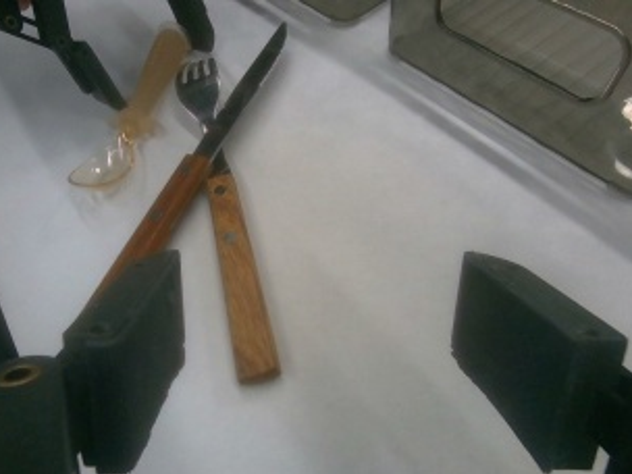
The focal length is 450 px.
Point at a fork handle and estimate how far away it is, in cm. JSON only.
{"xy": [254, 354], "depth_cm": 16.5}
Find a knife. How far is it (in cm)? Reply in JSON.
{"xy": [150, 235], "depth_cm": 19.5}
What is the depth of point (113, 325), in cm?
7.2
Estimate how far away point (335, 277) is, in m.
0.189
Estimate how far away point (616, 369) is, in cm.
6.6
